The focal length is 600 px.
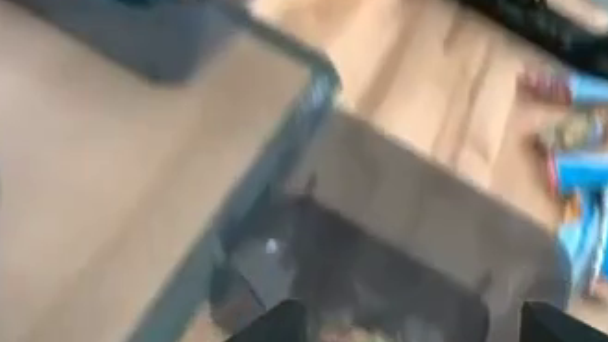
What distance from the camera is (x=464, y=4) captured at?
2.156 ft

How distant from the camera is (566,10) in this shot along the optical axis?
27.54 inches

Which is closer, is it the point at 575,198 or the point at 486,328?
the point at 486,328

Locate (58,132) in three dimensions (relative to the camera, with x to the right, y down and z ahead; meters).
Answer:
(-0.157, -0.024, 0.403)

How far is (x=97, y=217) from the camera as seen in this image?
1.225 feet

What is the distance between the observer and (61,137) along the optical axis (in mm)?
401

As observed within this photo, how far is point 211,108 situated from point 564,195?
0.313 meters

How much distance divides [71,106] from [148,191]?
0.269 ft

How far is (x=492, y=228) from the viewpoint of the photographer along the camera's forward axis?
1.269 feet

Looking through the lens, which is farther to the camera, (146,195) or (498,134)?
(498,134)

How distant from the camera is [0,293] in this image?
0.329m

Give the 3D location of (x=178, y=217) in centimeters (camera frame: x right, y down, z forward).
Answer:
(-7.9, 3.0, 39.0)

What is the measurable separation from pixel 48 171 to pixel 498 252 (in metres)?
0.292

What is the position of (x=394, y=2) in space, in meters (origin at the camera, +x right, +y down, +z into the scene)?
(0.094, -0.170, 0.619)

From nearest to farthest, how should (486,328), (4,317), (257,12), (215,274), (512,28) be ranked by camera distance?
(4,317) < (215,274) < (486,328) < (257,12) < (512,28)

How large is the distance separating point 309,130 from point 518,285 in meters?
0.192

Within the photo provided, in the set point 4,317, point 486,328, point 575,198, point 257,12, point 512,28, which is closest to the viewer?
point 4,317

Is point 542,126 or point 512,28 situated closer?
point 542,126

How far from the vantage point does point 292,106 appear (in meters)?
0.482

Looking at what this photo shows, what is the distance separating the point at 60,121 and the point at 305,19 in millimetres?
241

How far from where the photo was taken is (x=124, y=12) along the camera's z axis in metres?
0.420

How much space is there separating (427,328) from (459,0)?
0.405 metres

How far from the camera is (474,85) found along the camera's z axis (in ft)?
1.887
